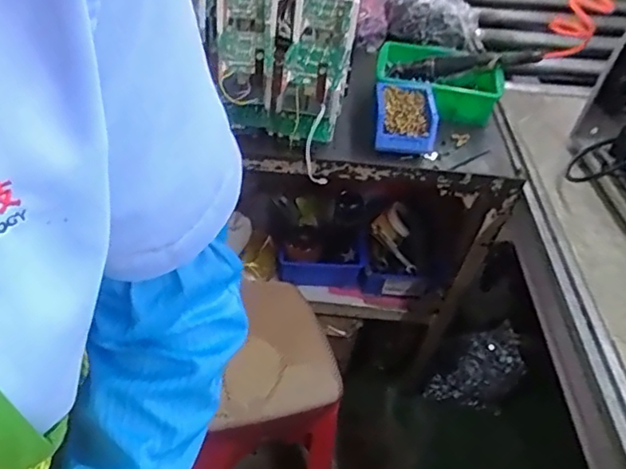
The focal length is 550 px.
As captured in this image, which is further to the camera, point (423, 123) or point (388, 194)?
point (388, 194)

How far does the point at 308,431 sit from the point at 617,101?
84.1 centimetres

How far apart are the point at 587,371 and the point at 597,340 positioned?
6.4 cm

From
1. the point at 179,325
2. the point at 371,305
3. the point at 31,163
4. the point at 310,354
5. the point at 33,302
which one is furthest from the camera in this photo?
the point at 371,305

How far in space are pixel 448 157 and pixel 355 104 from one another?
219mm

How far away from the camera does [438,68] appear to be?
4.220ft

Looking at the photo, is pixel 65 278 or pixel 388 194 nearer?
pixel 65 278

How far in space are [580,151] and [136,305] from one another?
3.485 feet

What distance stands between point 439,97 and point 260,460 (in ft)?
2.854

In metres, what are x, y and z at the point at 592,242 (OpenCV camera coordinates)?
(0.449, 0.018, 0.962)

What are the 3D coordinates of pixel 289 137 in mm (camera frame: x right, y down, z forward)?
(-49, -174, 1025)

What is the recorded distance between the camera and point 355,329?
4.446ft

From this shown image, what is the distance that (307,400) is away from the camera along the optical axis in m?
0.902

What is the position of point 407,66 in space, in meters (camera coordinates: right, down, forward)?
(0.191, -0.347, 1.223)

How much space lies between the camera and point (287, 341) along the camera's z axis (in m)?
0.971

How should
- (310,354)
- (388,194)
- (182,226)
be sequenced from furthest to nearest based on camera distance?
(388,194), (310,354), (182,226)

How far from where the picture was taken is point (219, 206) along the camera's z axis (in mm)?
301

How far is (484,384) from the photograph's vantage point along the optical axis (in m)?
1.458

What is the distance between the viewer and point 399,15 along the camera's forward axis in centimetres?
140.6

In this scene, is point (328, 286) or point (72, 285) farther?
point (328, 286)

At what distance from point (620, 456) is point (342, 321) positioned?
0.707 metres

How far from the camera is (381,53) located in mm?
1272

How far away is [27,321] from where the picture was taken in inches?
7.25
